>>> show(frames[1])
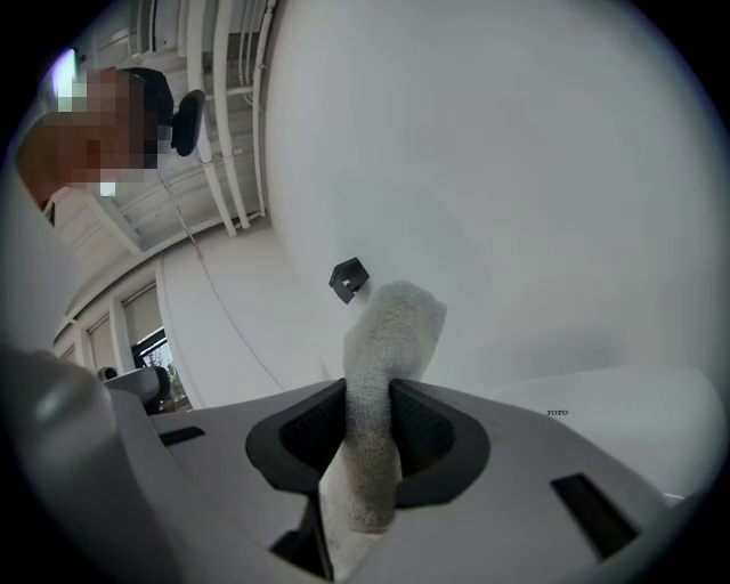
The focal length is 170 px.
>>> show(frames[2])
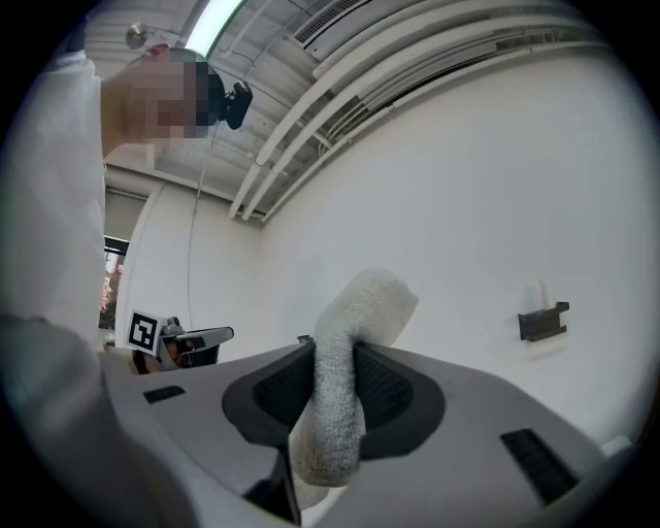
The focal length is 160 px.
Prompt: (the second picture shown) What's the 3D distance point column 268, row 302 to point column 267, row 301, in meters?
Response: 0.04 m.

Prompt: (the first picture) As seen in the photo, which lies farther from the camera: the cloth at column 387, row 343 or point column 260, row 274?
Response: Point column 260, row 274.

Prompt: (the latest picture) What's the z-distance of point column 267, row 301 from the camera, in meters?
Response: 1.68 m.

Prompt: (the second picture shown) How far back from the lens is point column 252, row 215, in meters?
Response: 2.12 m.

